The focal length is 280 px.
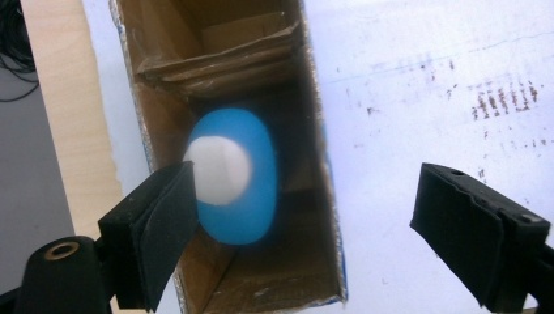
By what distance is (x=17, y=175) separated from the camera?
1053 millimetres

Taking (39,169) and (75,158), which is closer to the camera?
(75,158)

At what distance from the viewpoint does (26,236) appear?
3.469ft

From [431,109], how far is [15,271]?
1.466 meters

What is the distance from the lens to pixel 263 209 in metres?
0.162

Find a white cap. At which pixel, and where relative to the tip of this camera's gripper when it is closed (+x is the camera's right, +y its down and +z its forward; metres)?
(218, 170), offset (-0.036, -0.001, 0.015)

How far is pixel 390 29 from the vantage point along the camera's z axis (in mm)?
316

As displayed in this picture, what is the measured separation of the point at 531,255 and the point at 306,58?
0.126 metres

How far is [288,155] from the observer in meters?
0.323

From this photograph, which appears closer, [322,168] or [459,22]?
[322,168]

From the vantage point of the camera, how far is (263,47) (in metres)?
0.170

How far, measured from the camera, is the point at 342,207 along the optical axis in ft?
1.063

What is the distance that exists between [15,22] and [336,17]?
1.251 meters

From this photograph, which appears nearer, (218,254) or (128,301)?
(128,301)

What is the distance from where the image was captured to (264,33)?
1.042 feet

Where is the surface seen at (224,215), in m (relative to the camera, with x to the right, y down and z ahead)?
(-0.029, 0.032, 0.155)

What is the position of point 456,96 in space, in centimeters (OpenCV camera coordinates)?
(20.0, -6.8, 31.5)

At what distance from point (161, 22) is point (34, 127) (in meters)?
1.159
